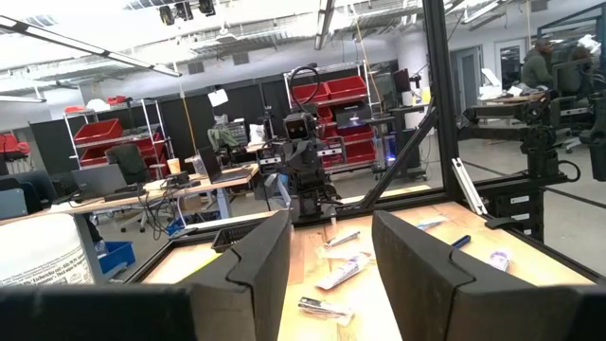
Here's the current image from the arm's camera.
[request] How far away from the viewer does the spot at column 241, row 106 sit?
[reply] It's 4173 millimeters away.
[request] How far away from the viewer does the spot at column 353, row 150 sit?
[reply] It's 4294 millimeters away.
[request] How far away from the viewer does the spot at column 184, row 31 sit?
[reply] It's 4218 millimeters away.
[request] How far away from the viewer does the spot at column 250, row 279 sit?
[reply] It's 62 millimeters away.
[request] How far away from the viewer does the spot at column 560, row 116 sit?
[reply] It's 718 millimeters away.
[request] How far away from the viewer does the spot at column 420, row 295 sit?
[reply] It's 71 millimeters away.
